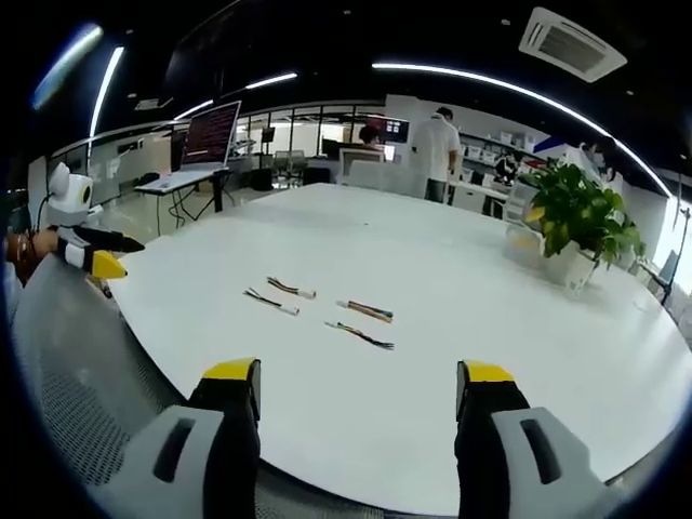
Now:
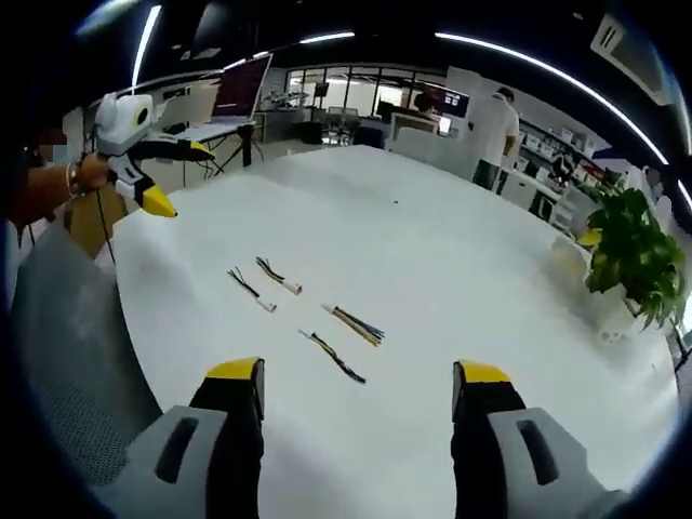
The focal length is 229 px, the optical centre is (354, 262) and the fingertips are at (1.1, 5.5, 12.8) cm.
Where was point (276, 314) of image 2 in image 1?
[300, 315]
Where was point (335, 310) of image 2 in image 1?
[349, 303]
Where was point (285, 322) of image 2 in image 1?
[310, 320]
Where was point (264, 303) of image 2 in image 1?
[288, 309]
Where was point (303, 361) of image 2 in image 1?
[336, 344]
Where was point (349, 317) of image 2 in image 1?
[363, 306]
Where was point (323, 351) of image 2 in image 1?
[350, 334]
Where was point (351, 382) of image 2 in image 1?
[382, 350]
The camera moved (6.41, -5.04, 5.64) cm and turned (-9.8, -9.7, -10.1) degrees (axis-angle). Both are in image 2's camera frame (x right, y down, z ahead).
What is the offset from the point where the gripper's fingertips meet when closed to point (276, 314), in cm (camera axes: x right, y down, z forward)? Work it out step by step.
In image 1: (300, 315)
Lens distortion: small
Corrected for the turn = (300, 315) rotated by (9.8, 9.7, 10.1) degrees = (336, 268)
Parallax in x = 336 - 276 = 60 px
Pixels from centre = 336 - 354 = -18 px
Depth = (focal length × move right - pixels from centre × move ahead) / parallax = (229 × 6.41 - (-18) × 5.64) / 60 = (1467.89 - (-101.52)) / 60 = 1569.41 / 60 = 26.2 cm
Right of the camera ≈ -9.5 cm
Down from the camera ≈ 6.3 cm
From the fingertips = (right, down, depth) - fingertips = (-9.5, 6.3, 26.2) - (1.1, 5.5, 12.8) = (-10.6, 0.8, 13.4) cm
Would the fingertips close on that exact spot? no
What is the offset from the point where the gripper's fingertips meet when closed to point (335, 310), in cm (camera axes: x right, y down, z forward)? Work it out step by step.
In image 1: (349, 303)
Lens distortion: small
Corrected for the turn = (349, 303) rotated by (9.8, 9.7, 10.1) degrees = (384, 266)
Parallax in x = 384 - 335 = 49 px
Pixels from centre = 384 - 354 = 30 px
Depth = (focal length × move right - pixels from centre × move ahead) / parallax = (229 × 6.41 - 30 × 5.64) / 49 = (1467.89 - 169.2) / 49 = 1298.69 / 49 = 26.5 cm
Right of the camera = (x - centre x) × depth / focal length = (335 - 354) × 26.5 / 229 = -2.2 cm
Down from the camera = (y - centre y) × depth / focal length = (310 - 262) × 26.5 / 229 = 5.6 cm
From the fingertips = (right, down, depth) - fingertips = (-2.2, 5.6, 26.5) - (1.1, 5.5, 12.8) = (-3.3, 0.1, 13.7) cm
Would the fingertips close on that exact spot? no
